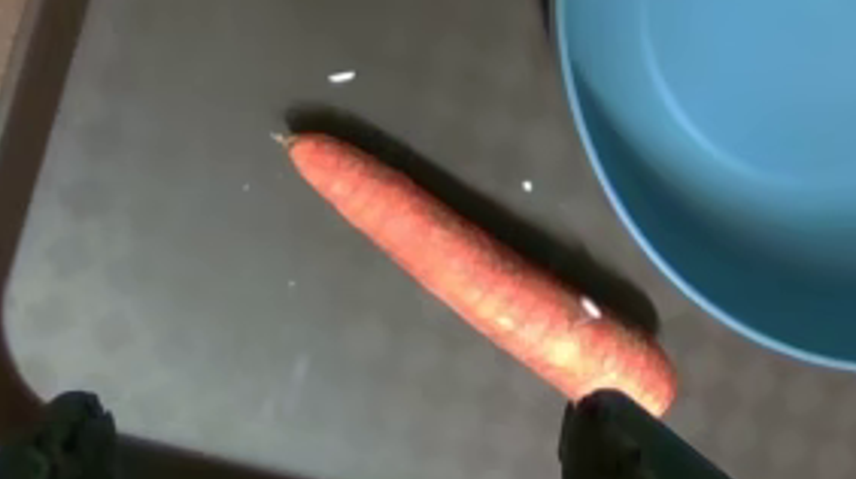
The distance between the lens and the brown serving tray at (165, 286) is 11 inches.
A ruler laid along the carrot at (502, 292) would read about 5 inches.
